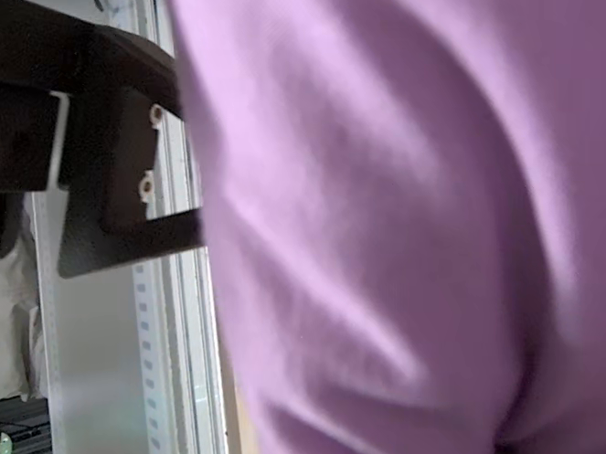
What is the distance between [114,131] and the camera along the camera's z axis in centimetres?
18.2

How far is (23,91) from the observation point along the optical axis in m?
0.175

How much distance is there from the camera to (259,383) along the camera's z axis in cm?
7.0

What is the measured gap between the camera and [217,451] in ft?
1.058

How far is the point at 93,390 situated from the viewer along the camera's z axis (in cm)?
56.8

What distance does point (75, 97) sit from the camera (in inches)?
7.36

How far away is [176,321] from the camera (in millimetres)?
360

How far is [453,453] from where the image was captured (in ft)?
0.215
